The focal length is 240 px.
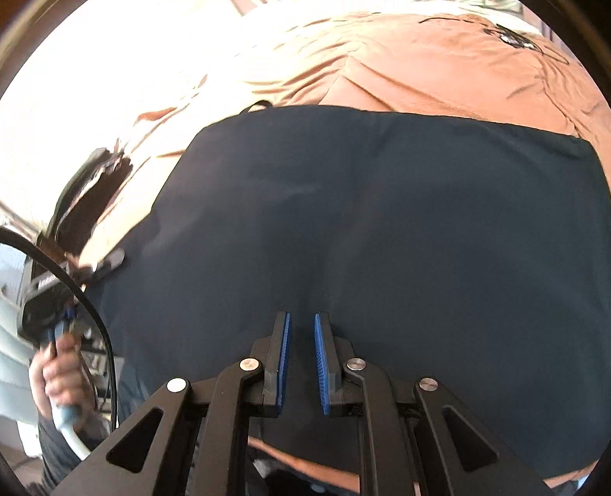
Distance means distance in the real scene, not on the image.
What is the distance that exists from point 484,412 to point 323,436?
78mm

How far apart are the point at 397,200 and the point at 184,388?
0.427 ft

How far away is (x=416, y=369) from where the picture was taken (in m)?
0.09

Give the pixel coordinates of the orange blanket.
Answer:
(440, 62)

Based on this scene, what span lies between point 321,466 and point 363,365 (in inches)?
2.51

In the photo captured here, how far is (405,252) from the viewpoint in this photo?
0.380 feet

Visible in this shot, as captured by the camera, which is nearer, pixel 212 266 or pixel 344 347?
pixel 344 347

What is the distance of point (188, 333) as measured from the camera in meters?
0.13

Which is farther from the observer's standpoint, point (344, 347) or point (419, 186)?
point (419, 186)

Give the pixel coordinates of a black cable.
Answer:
[514, 35]

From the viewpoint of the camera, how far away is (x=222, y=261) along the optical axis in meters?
0.14

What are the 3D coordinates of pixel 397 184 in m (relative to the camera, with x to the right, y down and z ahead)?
(0.052, -0.037, 0.131)

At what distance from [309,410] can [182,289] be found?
0.345 ft

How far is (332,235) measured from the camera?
0.13 meters

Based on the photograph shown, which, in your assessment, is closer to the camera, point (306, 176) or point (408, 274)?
point (408, 274)

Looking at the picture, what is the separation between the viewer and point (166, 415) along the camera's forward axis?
4.6 centimetres

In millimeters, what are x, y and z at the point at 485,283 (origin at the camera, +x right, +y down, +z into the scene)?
(90, 16, 98)

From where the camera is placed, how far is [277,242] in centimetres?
13.6

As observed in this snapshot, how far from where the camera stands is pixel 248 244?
0.460 feet
